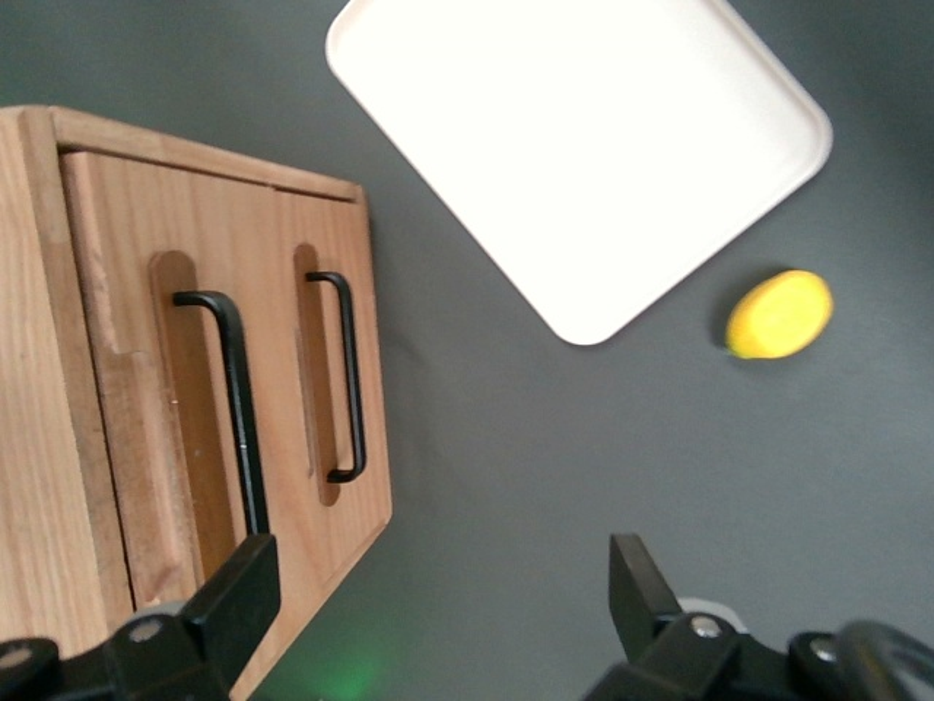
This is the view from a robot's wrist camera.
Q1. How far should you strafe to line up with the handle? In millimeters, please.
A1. left 117 mm

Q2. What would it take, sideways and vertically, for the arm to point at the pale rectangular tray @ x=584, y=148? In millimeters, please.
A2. right 104 mm, up 186 mm

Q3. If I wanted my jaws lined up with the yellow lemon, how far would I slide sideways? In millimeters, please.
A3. right 250 mm

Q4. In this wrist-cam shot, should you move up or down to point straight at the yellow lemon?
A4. up

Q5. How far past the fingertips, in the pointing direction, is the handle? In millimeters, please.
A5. approx. 146 mm

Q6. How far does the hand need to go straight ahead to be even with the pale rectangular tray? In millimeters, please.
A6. approx. 360 mm

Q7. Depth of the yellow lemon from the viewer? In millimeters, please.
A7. approx. 441 mm

